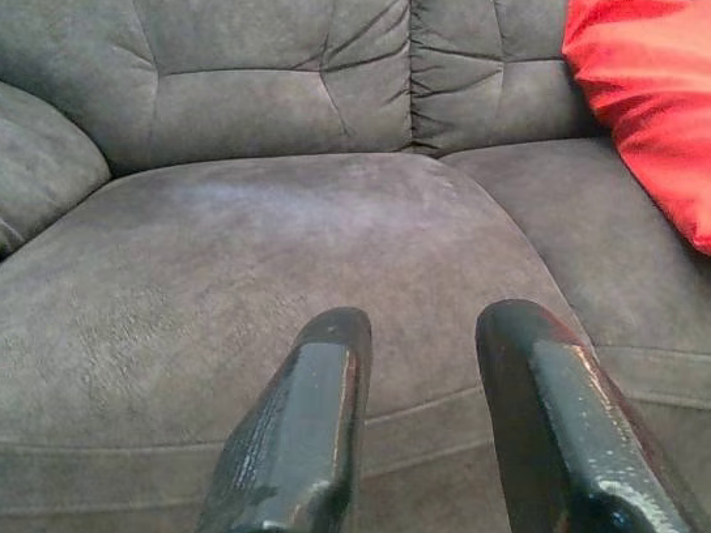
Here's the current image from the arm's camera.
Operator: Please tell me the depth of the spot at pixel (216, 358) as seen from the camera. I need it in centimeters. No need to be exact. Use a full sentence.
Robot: The spot at pixel (216, 358) lies at roughly 35 centimeters from the camera.
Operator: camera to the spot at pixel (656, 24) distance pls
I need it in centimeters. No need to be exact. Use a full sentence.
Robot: The camera is separated from the spot at pixel (656, 24) by 74 centimeters.
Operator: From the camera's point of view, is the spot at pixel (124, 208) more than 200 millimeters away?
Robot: Yes.
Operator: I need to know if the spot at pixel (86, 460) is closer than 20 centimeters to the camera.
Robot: No.
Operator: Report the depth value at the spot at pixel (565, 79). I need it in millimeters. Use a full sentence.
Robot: The spot at pixel (565, 79) is at a depth of 795 millimeters.
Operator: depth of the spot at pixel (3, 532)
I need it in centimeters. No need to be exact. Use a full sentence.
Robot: From where the picture was taken, the spot at pixel (3, 532) is about 33 centimeters away.
